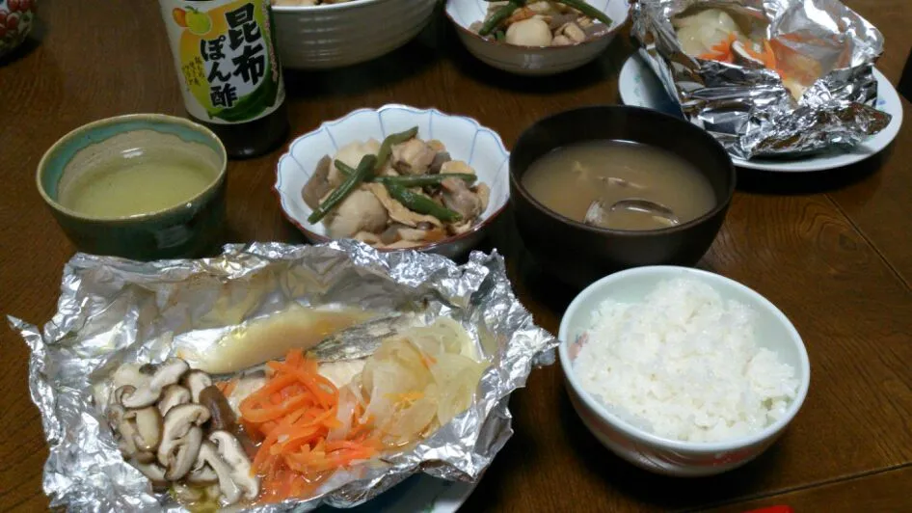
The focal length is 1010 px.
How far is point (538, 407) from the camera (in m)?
0.537
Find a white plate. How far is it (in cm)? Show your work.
Pixel: (658, 100)
Endpoints: (620, 91), (888, 143)
Span in pixels = sqrt((888 - 620)**2 + (143 - 91)**2) = 273 px
Real span ~ 19.5 cm
Depth = focal length * real span / span in pixels = 1010 * 19.5 / 273 = 72.1 cm
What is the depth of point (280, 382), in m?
0.520
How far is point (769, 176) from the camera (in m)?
0.679
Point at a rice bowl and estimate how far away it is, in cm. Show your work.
Pixel: (669, 417)
Endpoints: (561, 343), (802, 401)
Span in pixels = sqrt((802 - 561)**2 + (401 - 343)**2) = 248 px
Real span ~ 12.2 cm
Depth = focal length * real span / span in pixels = 1010 * 12.2 / 248 = 49.7 cm
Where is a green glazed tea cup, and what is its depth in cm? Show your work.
Pixel: (149, 226)
Endpoints: (38, 166), (223, 206)
Span in pixels = sqrt((223 - 38)**2 + (206 - 166)**2) = 189 px
Real span ~ 10.7 cm
Depth = focal length * real span / span in pixels = 1010 * 10.7 / 189 = 57.2 cm
